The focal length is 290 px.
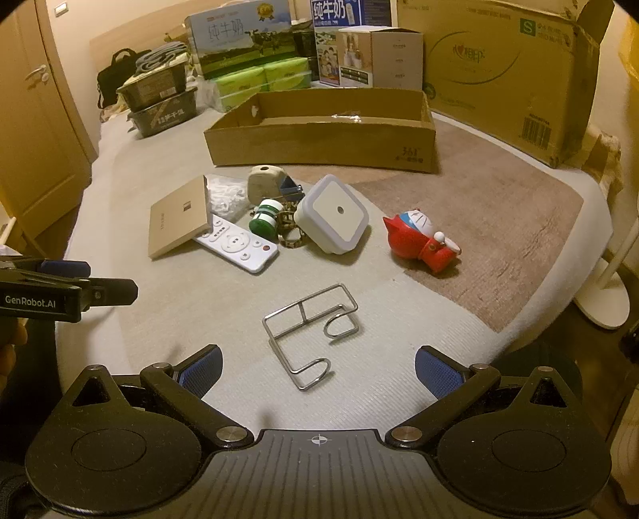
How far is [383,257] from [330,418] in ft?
0.520

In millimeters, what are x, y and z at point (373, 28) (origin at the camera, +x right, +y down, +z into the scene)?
(105, -480, 424)

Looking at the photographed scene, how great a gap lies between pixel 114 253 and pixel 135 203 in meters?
0.119

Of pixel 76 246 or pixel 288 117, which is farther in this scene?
pixel 288 117

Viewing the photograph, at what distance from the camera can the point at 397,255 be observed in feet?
0.932

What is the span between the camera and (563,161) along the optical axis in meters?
0.387

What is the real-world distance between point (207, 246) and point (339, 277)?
14.5cm

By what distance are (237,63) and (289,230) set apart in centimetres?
63.1

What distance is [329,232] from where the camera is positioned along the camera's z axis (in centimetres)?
26.3

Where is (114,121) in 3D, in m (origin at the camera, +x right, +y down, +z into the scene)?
(-0.870, -0.658, 0.925)

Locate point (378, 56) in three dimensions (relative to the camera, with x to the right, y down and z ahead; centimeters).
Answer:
(11.1, -41.3, 44.4)

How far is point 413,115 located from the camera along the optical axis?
497 mm

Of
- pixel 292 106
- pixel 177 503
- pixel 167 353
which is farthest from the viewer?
pixel 292 106

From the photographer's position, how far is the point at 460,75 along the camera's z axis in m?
0.433

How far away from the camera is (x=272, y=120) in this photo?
0.555m

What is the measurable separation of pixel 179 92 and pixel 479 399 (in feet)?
2.875

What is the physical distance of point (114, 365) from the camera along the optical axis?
8.87 inches

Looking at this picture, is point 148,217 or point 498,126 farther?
point 498,126

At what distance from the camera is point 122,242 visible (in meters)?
0.348

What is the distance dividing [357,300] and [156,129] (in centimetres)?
74.1

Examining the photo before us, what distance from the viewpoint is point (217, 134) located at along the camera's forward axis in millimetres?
394

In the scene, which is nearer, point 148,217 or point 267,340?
point 267,340

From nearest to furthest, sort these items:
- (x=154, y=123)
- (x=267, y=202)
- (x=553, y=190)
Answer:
1. (x=267, y=202)
2. (x=553, y=190)
3. (x=154, y=123)
